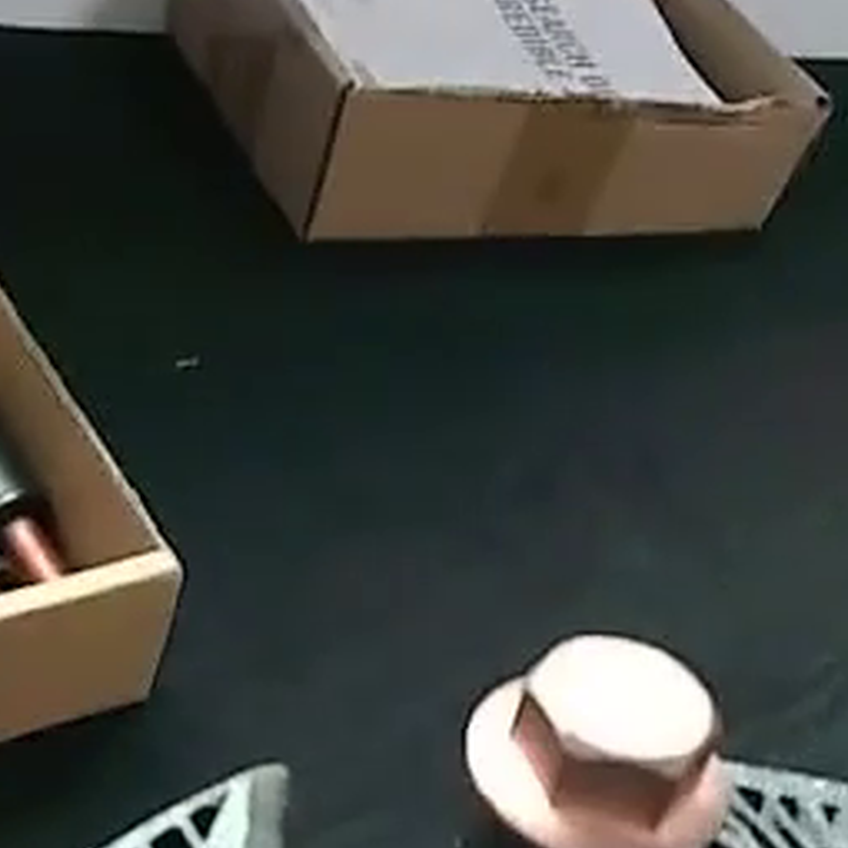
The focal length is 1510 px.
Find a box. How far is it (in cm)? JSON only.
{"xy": [510, 154], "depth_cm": 52.1}
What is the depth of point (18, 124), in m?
0.49
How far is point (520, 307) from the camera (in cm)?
52.1
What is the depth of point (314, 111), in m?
0.49
